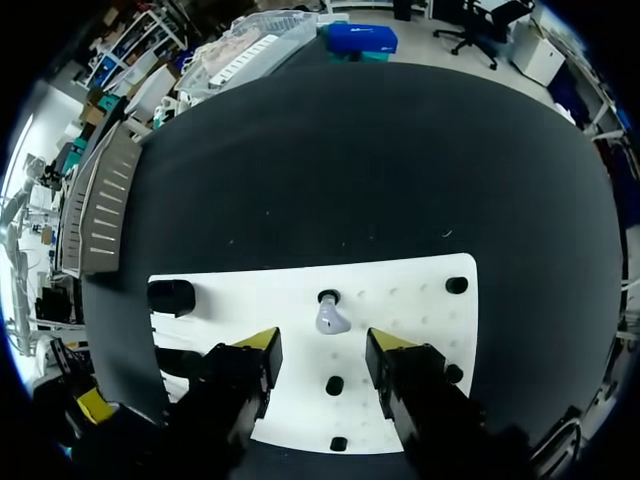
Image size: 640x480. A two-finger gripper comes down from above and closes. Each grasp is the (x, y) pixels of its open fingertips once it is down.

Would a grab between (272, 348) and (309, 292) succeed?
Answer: No

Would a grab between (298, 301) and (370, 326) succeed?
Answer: Yes

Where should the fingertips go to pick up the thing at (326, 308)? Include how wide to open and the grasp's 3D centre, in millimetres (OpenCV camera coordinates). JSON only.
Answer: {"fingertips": [[309, 324], [359, 292]], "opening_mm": 36, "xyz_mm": [5, 34, 122]}

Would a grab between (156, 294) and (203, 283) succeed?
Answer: Yes

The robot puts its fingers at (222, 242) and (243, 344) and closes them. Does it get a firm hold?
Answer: No

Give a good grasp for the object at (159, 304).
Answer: [[175, 267], [180, 324]]

